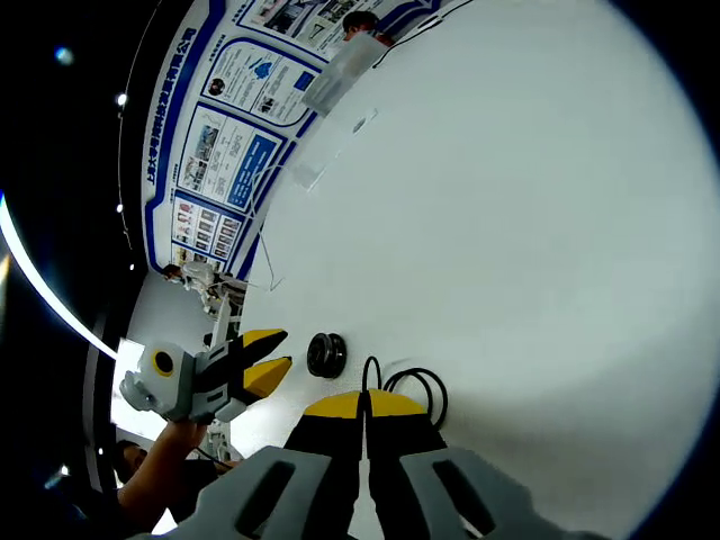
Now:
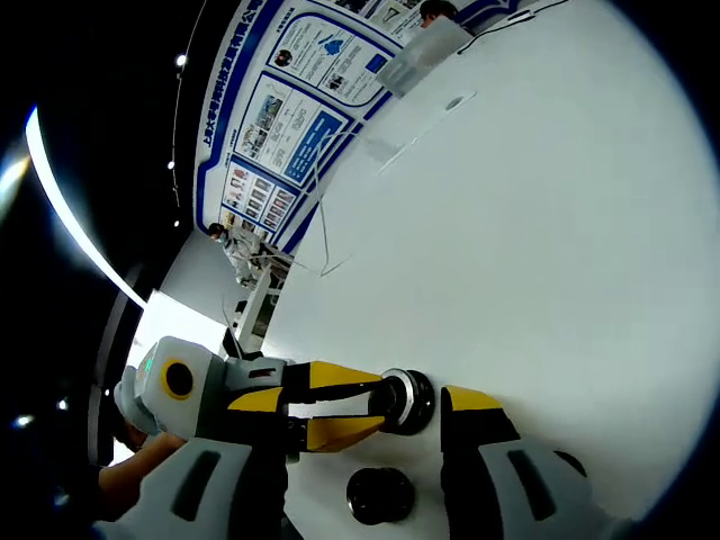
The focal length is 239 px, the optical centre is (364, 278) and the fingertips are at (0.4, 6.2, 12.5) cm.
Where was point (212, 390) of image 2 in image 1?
[187, 371]
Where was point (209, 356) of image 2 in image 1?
[182, 351]
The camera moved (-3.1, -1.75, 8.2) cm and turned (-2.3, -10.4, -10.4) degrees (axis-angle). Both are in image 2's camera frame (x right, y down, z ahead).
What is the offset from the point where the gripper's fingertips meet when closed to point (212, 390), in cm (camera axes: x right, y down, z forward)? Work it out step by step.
In image 1: (187, 371)
Lens distortion: too large to triangulate
Depth ≈ 13.6 cm
Right of the camera ≈ -11.3 cm
Down from the camera ≈ 8.3 cm
Offset = (right, down, depth) - fingertips = (-11.3, 8.3, 13.6) - (0.4, 6.2, 12.5) = (-11.7, 2.1, 1.1) cm
Would closing now pinch that exact spot? no
